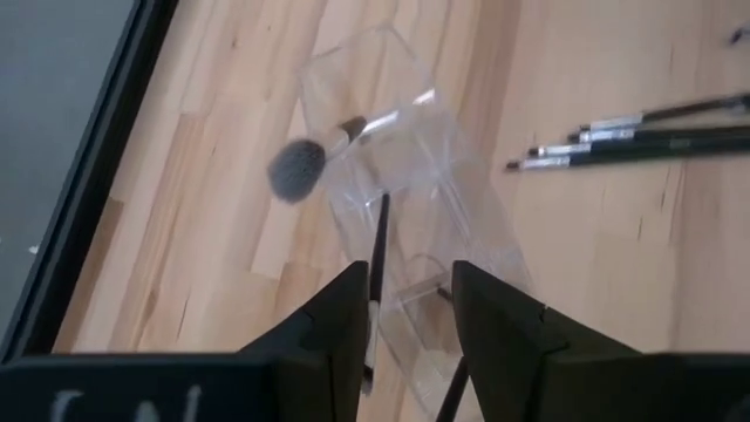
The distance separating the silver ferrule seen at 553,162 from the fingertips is 17.0 cm.
